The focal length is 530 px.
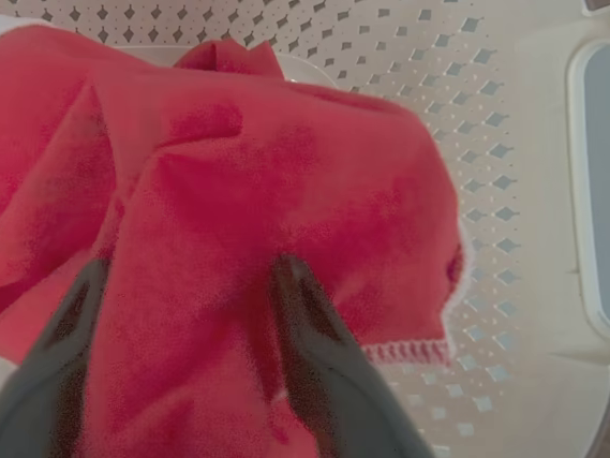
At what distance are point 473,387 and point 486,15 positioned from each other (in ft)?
0.39

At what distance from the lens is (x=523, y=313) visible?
0.18 metres

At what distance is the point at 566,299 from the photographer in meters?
0.17

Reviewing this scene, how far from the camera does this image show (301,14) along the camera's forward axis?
20.5cm

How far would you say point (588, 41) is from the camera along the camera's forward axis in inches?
6.04

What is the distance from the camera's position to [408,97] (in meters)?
0.20

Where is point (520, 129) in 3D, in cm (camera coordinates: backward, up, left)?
(-17.6, 3.1, -6.6)

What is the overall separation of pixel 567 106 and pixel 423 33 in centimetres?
5.2

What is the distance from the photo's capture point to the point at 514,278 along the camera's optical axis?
18.4 centimetres

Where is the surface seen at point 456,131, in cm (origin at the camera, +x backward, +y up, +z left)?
(-19.2, 3.4, -5.1)

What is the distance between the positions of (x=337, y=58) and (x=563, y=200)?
9.6 cm

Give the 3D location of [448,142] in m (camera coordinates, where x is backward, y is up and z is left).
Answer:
(-0.195, 0.031, -0.049)

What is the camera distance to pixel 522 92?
17.3 centimetres

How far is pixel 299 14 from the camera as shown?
206 mm

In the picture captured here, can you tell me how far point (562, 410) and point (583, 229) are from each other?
0.05 m

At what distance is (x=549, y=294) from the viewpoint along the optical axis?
17.6 cm
